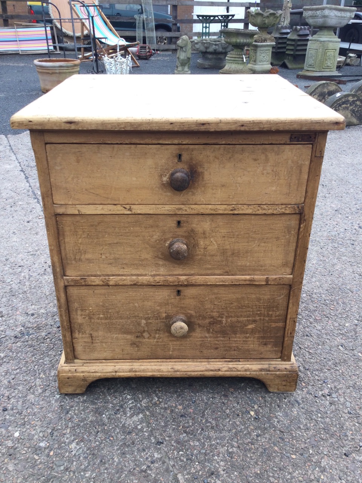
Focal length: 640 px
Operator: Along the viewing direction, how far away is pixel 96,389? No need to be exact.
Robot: 1.7 m
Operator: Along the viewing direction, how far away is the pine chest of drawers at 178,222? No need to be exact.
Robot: 1.6 m
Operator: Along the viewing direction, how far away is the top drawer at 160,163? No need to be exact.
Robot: 1.6 m
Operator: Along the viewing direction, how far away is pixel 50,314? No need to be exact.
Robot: 1.9 m
